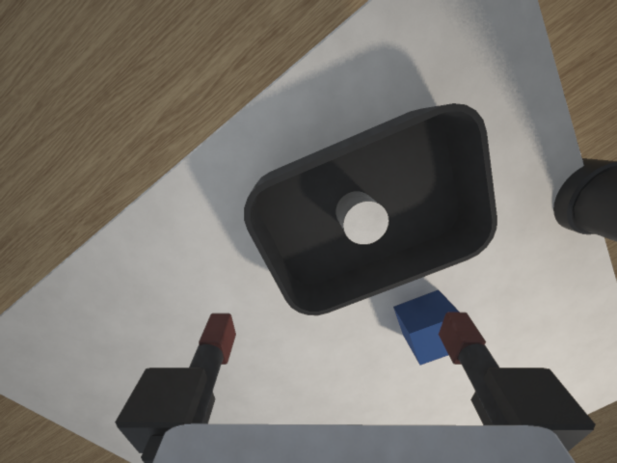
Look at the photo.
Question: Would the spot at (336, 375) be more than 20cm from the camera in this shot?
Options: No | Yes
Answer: Yes

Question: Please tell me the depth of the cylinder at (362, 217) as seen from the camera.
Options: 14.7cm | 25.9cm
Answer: 25.9cm

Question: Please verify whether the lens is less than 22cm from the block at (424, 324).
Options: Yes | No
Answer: No

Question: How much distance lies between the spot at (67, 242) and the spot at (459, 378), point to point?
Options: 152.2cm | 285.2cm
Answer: 152.2cm

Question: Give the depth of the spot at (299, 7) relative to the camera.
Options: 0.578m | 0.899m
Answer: 0.899m

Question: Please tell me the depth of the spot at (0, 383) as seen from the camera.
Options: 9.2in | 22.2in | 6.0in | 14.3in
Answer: 14.3in

